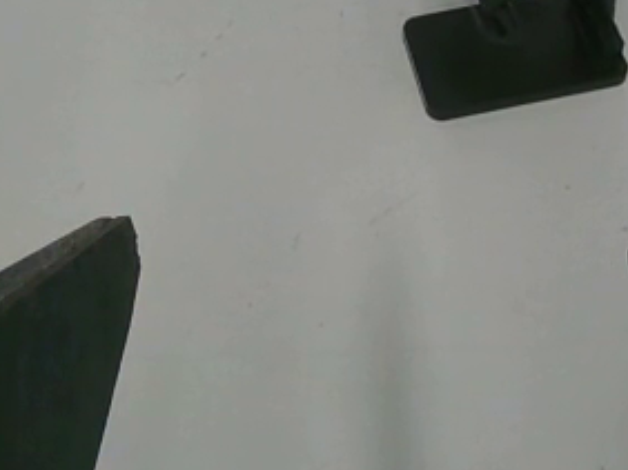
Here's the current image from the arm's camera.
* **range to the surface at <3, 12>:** 0.528 metres.
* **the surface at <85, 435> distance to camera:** 0.134 metres.
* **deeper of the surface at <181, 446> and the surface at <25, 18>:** The surface at <25, 18>.
